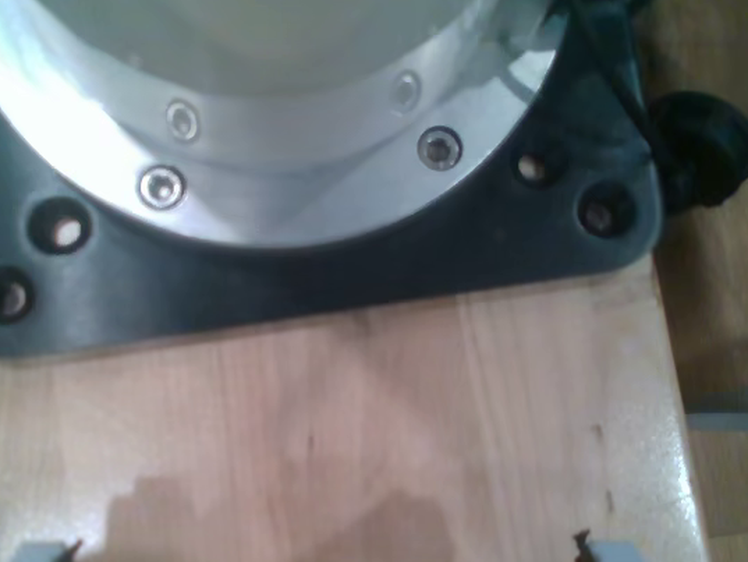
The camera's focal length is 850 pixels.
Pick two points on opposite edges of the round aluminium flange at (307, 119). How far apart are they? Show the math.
True span ≈ 9.6 cm
Edge pixels: (9, 119), (520, 119)
Span in pixels = 520 - 9 = 511 px
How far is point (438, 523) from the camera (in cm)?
17.5
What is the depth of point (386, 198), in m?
0.155
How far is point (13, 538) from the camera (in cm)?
17.1
